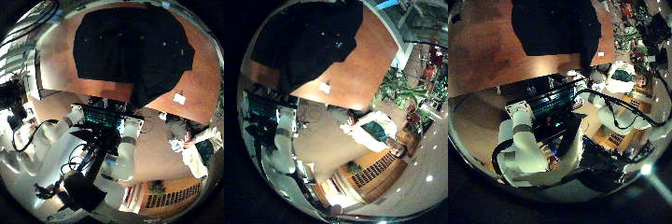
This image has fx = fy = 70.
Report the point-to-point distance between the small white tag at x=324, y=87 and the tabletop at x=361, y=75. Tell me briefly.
Estimated: 22.0 cm.

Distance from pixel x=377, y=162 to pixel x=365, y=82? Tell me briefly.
It's about 546.3 cm.

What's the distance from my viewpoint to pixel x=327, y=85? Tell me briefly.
I'd say 33.5 cm.

